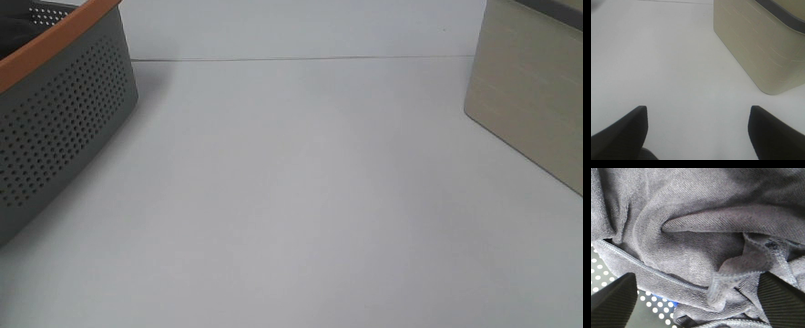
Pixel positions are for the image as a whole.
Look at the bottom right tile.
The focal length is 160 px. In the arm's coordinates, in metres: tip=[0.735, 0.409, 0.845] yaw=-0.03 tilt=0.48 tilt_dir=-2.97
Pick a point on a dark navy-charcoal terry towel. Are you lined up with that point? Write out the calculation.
Dark navy-charcoal terry towel: at (691, 211)
Going straight down, the gripper lands at: (722, 249)
Error right in the picture: about -0.029 m
Error up in the picture: about 0.039 m
Picture right, in the arm's axes = (cos(yaw), sin(yaw)) = (cos(-0.03), sin(-0.03)) = (1.000, -0.030)
Picture up, in the arm's axes = (-sin(yaw), cos(yaw)) = (0.030, 1.000)
Move = error right * picture right + error up * picture up = -0.029 * (1.000, -0.030) + 0.039 * (0.030, 1.000) = (-0.028, 0.040) m
New position = tip + move = (0.735, 0.409) + (-0.028, 0.040) = (0.707, 0.449) m
Length of the move = sqrt((-0.028)^2 + 0.040^2) = 0.049 m
Lined up (within 0.02 m)? 0.049 >= 0.02, so no
